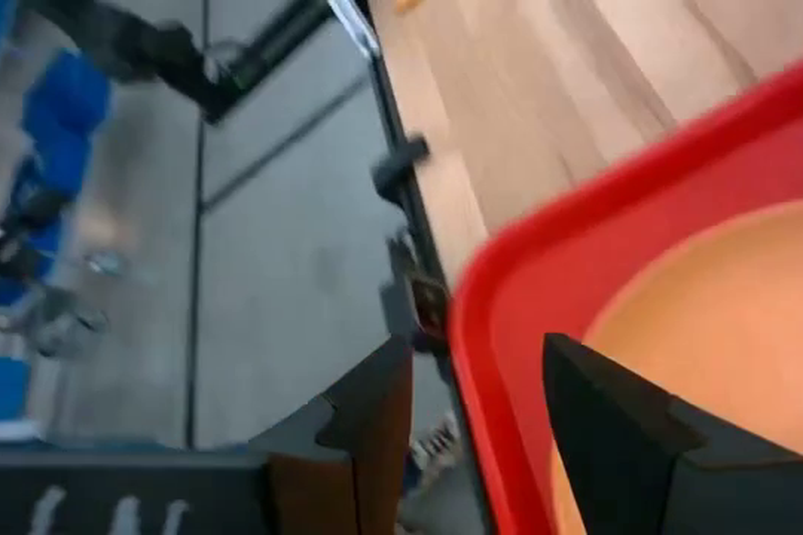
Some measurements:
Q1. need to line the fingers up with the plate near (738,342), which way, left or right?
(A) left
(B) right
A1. (B) right

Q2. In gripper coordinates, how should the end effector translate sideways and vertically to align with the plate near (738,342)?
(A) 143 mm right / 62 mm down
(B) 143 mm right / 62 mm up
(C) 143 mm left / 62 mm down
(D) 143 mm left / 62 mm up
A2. (A) 143 mm right / 62 mm down

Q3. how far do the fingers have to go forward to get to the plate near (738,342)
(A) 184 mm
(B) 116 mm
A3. (B) 116 mm

